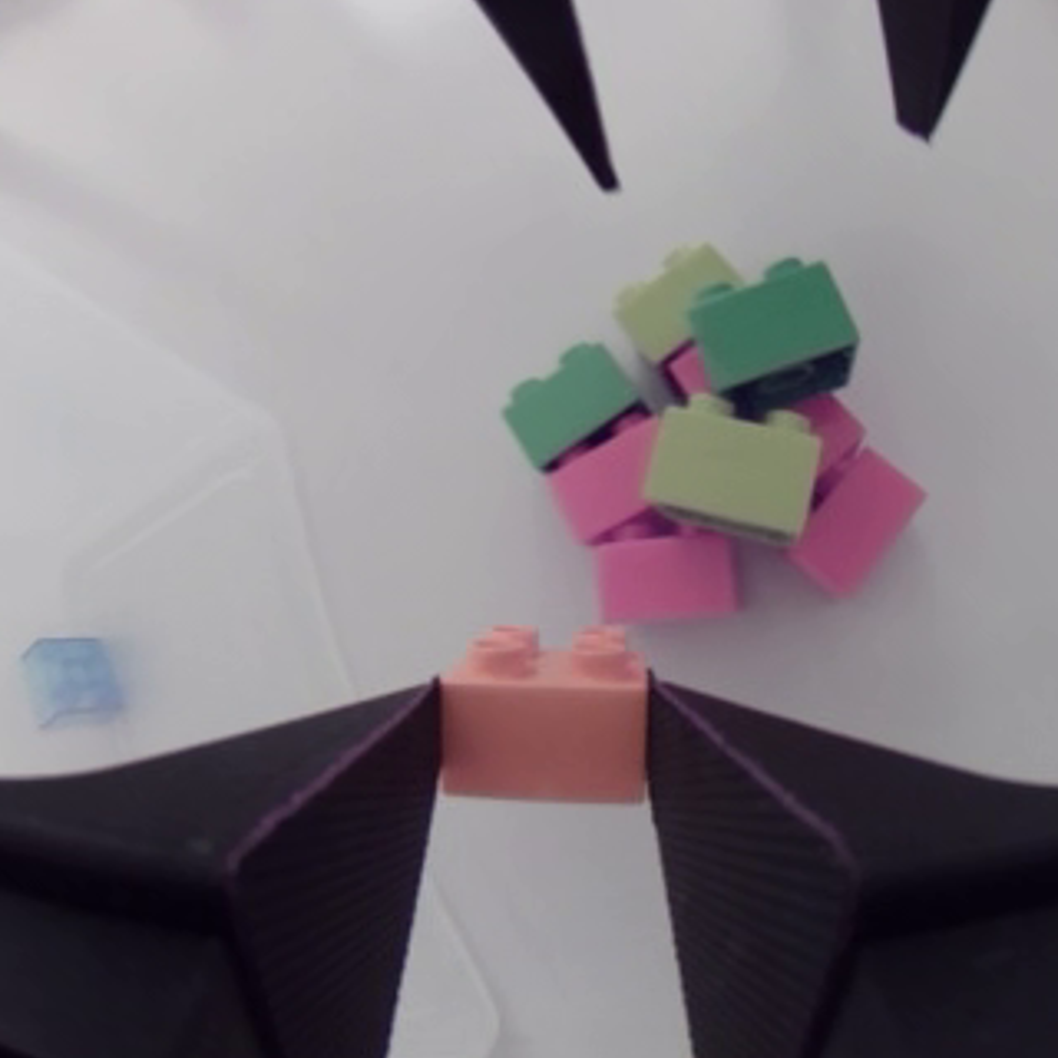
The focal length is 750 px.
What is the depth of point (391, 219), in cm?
25.0
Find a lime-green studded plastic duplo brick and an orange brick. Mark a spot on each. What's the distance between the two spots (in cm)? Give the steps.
Lime-green studded plastic duplo brick: at (729, 474), depth ≈ 13.9 cm
Orange brick: at (540, 705), depth ≈ 10.5 cm
Offset across the image ≈ 5.0 cm
Depth offset = 13.9 − 10.5 = 3.4 cm
Straight-line distance = √(offset across the image² + depth offset²) = √(5.0² + 3.4²) = 6.0 cm
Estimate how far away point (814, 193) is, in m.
0.205
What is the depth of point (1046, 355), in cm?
17.6
